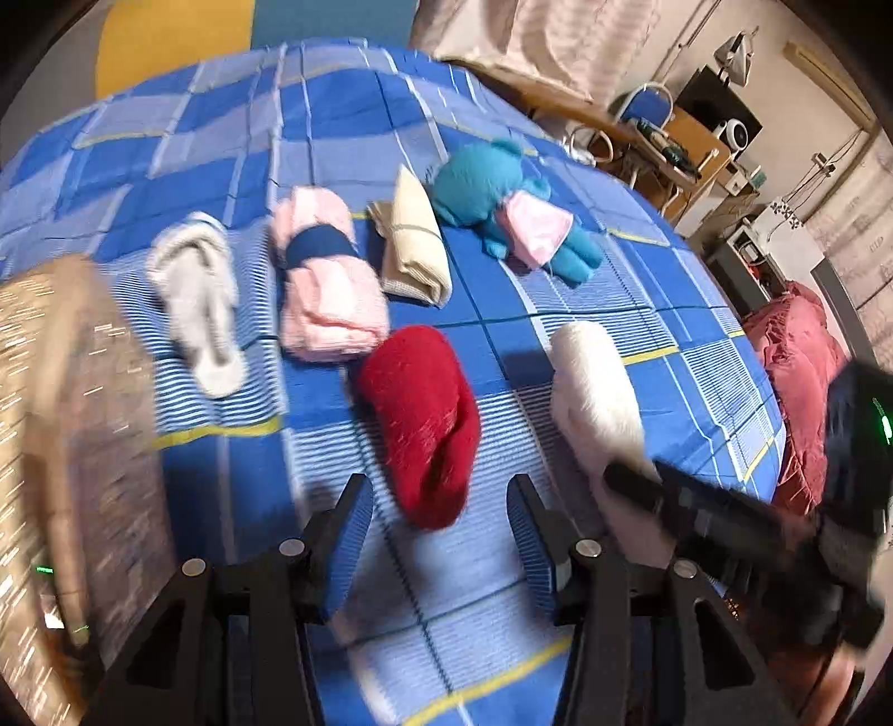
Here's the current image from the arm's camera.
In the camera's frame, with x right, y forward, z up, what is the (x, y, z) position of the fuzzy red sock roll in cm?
(-0.6, 14.3, -1.0)
